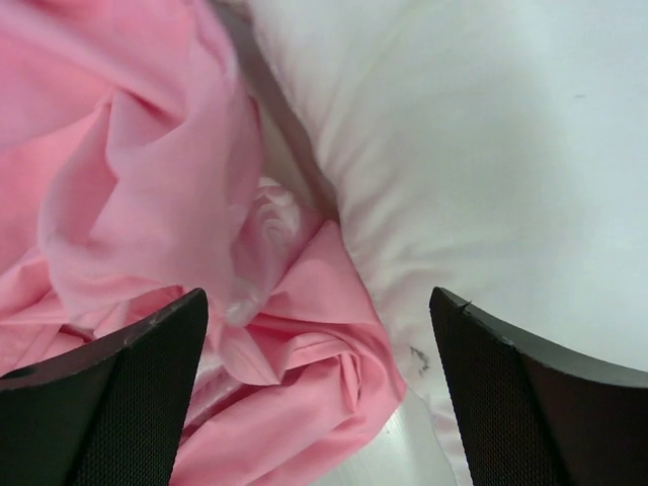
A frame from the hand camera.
The spot at pixel [252, 234] sits 25.0 cm from the camera.
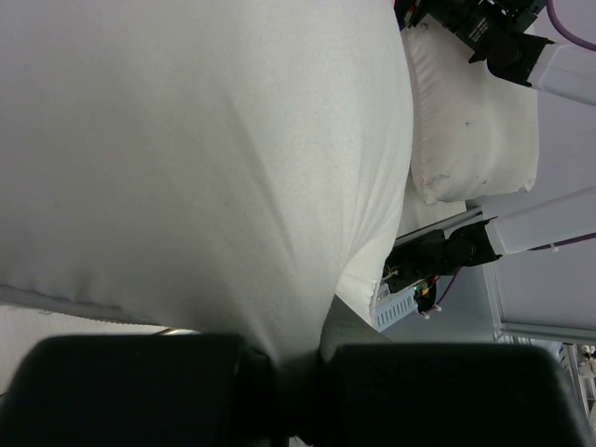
The spot at pixel [477, 34] sits 50.1 cm from the camera.
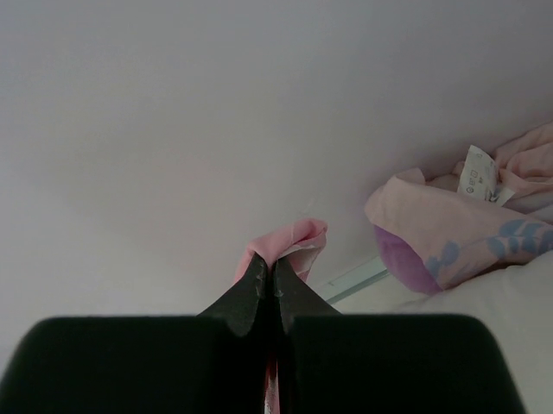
The spot at pixel [329, 186] sits 28.4 cm from the camera.
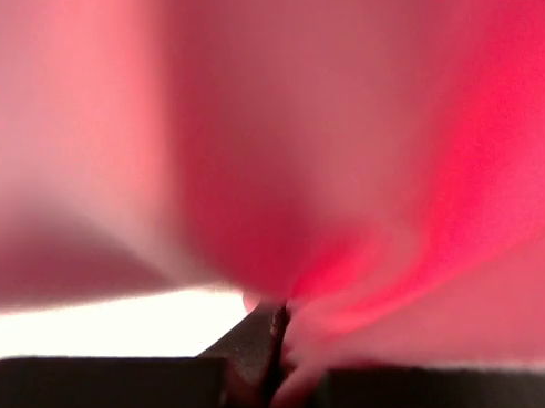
The spot at pixel [131, 398] sits 3.3 cm from the camera.
